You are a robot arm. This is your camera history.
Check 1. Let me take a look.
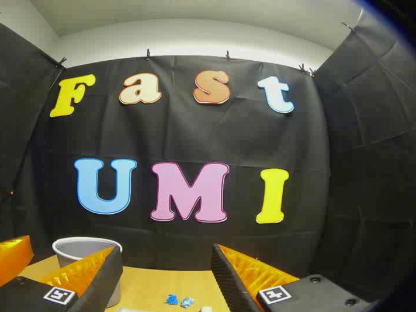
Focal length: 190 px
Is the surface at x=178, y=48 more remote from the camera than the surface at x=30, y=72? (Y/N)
Y
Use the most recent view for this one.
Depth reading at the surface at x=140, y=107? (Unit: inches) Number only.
34.9
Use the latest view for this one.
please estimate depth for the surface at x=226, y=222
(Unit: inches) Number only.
33.4
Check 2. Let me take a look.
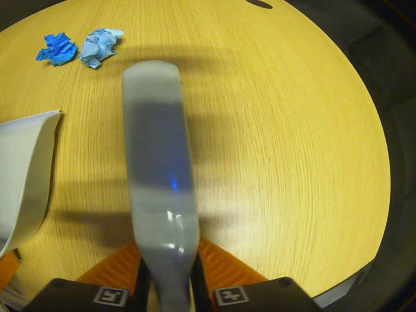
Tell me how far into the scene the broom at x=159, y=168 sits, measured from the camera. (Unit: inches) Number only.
3.9
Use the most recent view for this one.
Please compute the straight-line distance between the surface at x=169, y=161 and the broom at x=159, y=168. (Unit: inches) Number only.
0.3
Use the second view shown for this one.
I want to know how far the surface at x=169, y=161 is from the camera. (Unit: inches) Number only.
4.0
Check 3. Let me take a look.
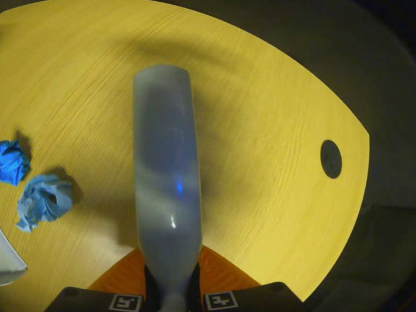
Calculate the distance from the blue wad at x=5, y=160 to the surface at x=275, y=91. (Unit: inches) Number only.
12.2
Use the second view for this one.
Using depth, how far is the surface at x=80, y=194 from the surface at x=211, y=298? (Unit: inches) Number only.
6.4
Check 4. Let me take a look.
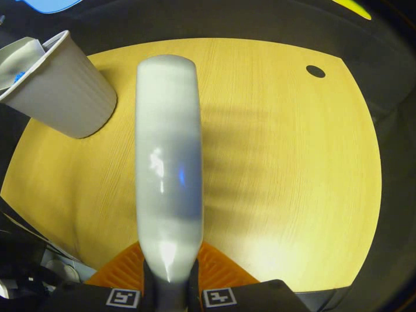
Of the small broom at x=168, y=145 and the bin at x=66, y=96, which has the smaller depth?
small broom
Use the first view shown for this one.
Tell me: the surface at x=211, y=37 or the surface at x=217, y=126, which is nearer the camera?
surface at x=217, y=126
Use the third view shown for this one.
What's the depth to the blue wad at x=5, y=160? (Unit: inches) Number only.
3.7
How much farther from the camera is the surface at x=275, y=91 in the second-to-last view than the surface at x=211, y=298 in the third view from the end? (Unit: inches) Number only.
5.9
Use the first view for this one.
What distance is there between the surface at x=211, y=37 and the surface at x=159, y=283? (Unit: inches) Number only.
75.3
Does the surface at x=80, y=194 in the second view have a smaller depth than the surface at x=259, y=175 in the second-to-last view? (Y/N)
Y
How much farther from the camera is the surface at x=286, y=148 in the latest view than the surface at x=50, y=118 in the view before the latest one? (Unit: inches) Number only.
7.4
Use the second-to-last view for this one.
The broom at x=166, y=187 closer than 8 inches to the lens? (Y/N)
Y
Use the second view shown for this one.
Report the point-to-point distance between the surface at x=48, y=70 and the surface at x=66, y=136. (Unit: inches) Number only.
5.3
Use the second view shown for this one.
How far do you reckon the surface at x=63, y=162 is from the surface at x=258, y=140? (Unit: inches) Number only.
8.3
